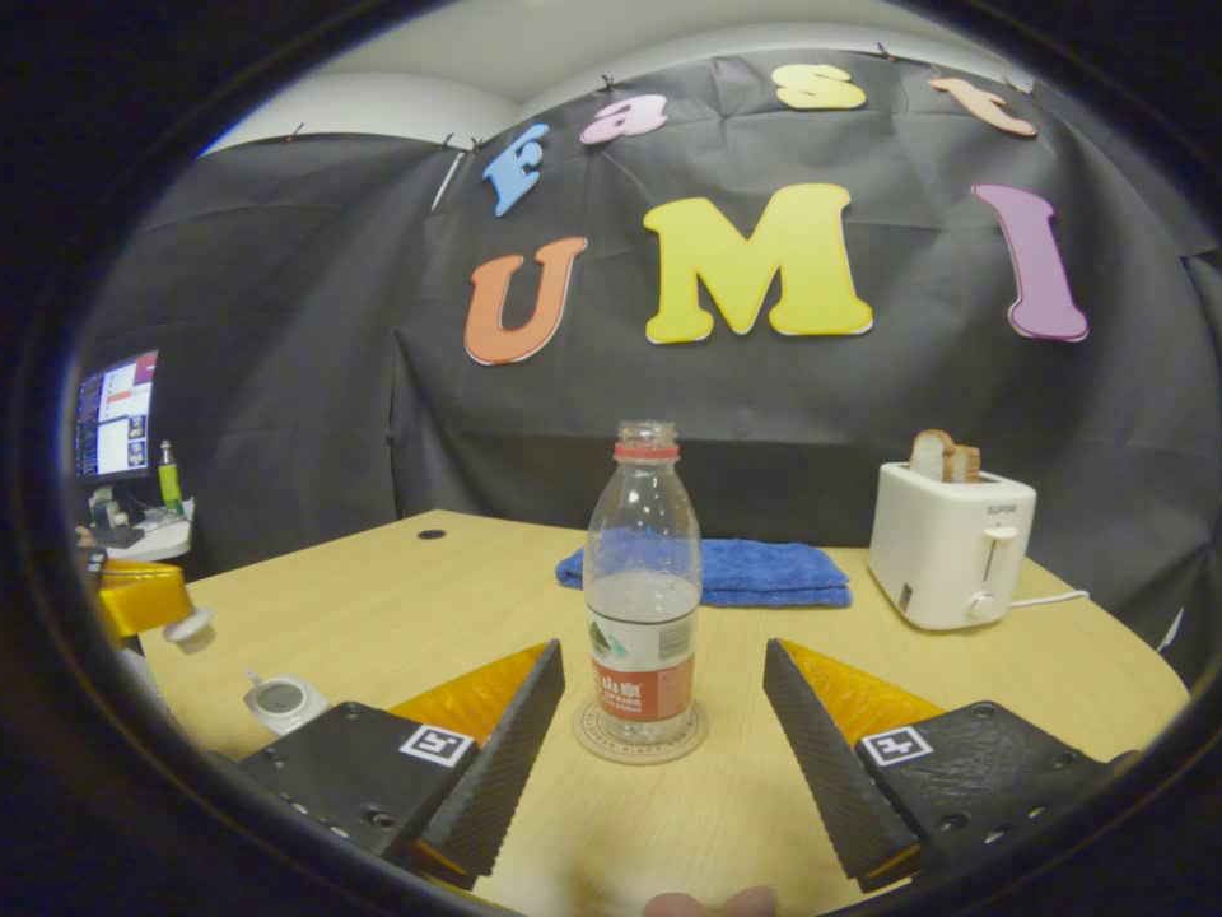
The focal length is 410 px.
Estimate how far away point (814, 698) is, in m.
0.097
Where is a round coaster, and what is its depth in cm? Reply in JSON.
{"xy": [595, 740], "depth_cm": 20.7}
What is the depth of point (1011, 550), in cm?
27.4
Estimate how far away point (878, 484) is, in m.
0.529
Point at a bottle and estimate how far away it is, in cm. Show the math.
Location: (640, 564)
Opposite edges: (583, 582), (700, 582)
Size in the image = 700 - 583 = 117 px
Physical size ≈ 5.6 cm
Distance = focal length * physical size / size in the image = 410 * 5.6 / 117 = 19.6 cm
